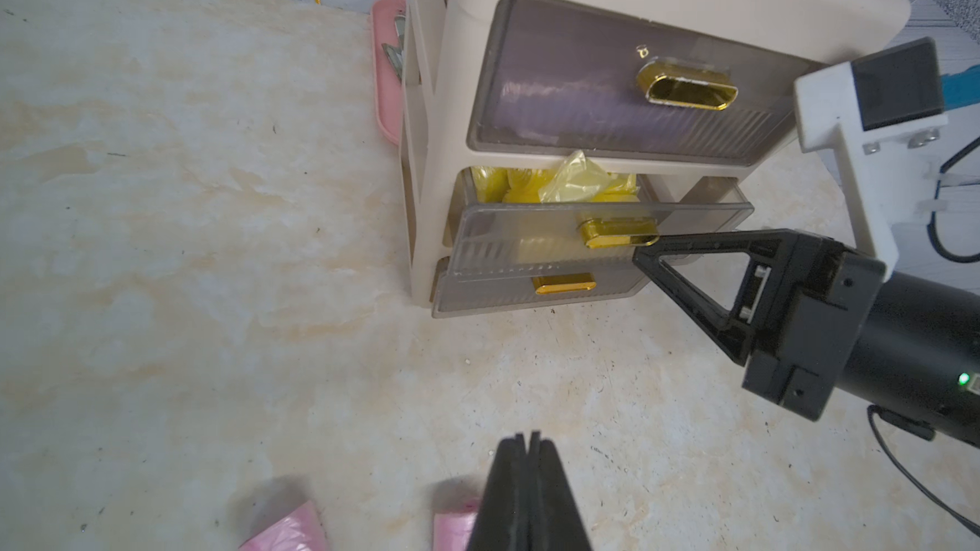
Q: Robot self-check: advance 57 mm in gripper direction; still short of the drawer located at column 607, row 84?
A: Yes
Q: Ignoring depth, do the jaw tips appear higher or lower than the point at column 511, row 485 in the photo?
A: Higher
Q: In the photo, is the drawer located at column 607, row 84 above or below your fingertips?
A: Above
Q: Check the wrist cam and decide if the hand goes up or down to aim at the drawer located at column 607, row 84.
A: Up
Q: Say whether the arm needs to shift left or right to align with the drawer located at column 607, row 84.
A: Right
